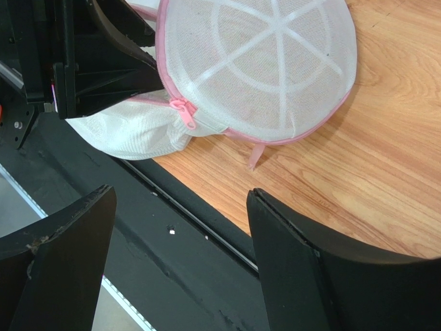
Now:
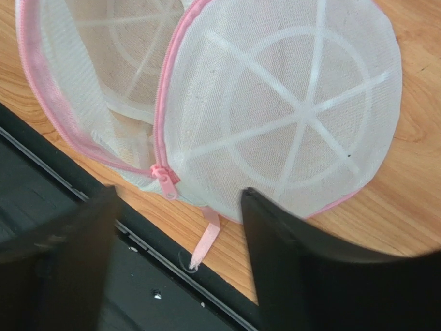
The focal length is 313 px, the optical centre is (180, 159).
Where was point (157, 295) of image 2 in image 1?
[172, 231]
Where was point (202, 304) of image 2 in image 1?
[206, 237]
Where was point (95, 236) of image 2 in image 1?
on the gripper
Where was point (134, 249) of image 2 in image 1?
[155, 194]
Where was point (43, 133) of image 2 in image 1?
hidden
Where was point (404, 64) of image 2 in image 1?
[358, 24]
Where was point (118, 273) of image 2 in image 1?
[143, 214]
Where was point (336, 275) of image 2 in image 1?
on the gripper
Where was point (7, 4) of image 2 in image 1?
hidden
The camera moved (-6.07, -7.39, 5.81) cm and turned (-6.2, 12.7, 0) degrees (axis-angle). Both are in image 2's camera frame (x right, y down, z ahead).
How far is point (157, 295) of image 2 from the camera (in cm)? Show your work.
In image 1: (172, 231)
Lens distortion: small
Corrected for the turn = (172, 231) rotated by (6.2, -12.7, 0) degrees = (102, 198)
Shift in y = 198 - 295 = -97 px
Pixels from centre = 198 - 159 = 39 px
Depth = (focal length * move down - pixels from centre * move ahead) / shift = (313 * (-7.39) - 39 * 5.81) / (-97) = (-2313.07 - 226.59) / (-97) = -2539.66 / (-97) = 26.2 cm
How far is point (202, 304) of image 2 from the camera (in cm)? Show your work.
In image 1: (206, 237)
Lens distortion: small
Corrected for the turn = (206, 237) rotated by (6.2, -12.7, 0) degrees = (136, 202)
Shift in y = 202 - 304 = -102 px
Pixels from centre = 202 - 159 = 43 px
Depth = (focal length * move down - pixels from centre * move ahead) / shift = (313 * (-7.39) - 43 * 5.81) / (-102) = (-2313.07 - 249.83) / (-102) = -2562.9 / (-102) = 25.1 cm
